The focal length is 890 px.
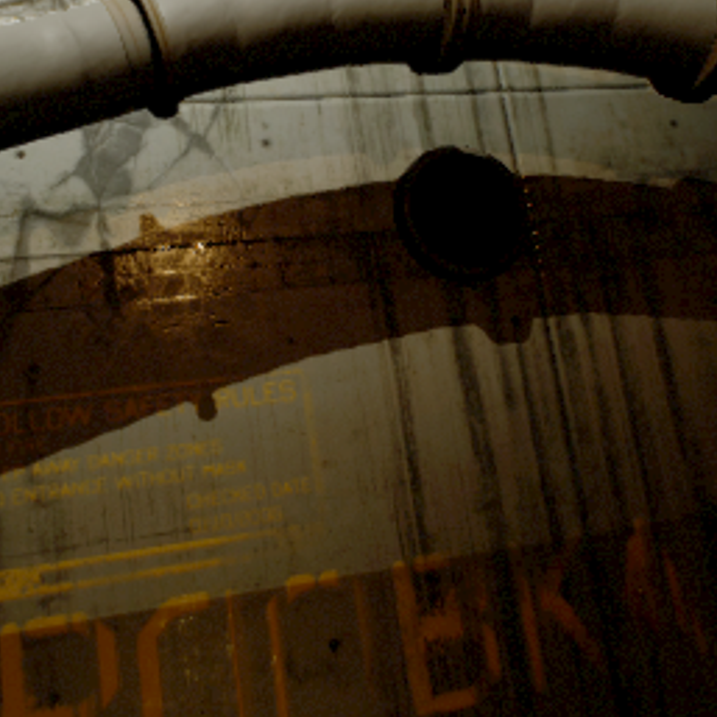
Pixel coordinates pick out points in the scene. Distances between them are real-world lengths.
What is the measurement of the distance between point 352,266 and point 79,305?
1536mm

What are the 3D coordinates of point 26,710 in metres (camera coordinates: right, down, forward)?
(-1.59, 1.63, 4.27)

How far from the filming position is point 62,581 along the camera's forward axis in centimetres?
438

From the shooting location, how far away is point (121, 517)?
450cm

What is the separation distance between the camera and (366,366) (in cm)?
503

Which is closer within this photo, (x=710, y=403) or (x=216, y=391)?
(x=216, y=391)

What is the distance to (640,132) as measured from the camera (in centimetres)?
582

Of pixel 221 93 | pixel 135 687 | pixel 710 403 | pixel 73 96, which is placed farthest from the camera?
pixel 710 403

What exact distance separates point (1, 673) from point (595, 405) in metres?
3.50

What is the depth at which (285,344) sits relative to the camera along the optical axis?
488 centimetres

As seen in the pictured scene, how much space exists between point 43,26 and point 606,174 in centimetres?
362

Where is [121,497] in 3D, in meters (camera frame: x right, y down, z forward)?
(-1.22, 0.68, 4.51)

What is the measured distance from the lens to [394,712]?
4861 mm

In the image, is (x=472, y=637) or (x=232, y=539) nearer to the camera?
(x=232, y=539)

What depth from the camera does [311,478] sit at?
485 cm

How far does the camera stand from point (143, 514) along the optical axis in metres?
4.54

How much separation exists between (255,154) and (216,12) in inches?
51.7

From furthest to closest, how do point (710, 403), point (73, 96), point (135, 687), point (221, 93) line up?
point (710, 403) > point (221, 93) > point (135, 687) > point (73, 96)

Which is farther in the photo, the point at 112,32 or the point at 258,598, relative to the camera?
the point at 258,598

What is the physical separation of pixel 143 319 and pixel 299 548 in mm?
1444

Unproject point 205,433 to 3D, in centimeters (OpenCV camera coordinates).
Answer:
(-83, 37, 469)

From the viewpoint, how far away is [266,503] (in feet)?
15.6

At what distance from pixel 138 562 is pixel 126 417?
2.35 ft
